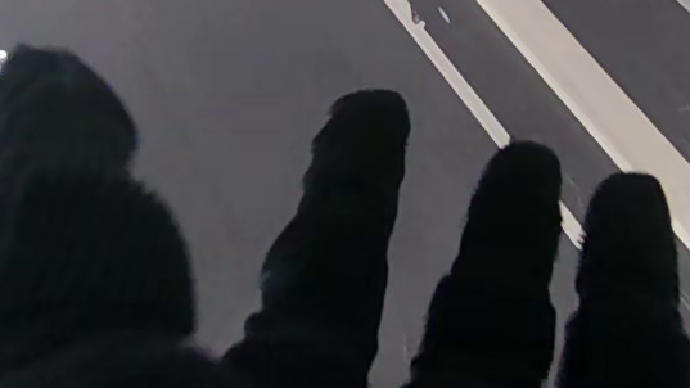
depth difference (pixel <246, 16> farther than pixel <580, 4>)	11.1 cm
3D distance between pixel <503, 25> and pixel <246, 16>	22.8 cm
pixel <102, 54> z-depth	64.4 cm
range pixel <505, 27> to pixel <605, 108>	9.7 cm
